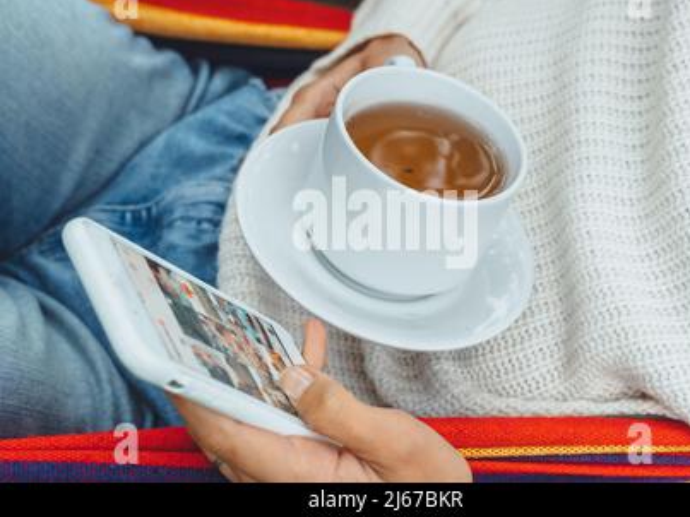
Camera distance of the white smartphone at 185,331? Answer: about 558 mm
Is the surface at 351,365 out past 900 mm from the camera? Answer: no
The surface at 225,160 and the white saucer at 353,305: which is further from the camera? Answer: the surface at 225,160
Tell me the distance between the white teacup at 370,189 and the white smartphone at 185,331. Answer: about 104 mm
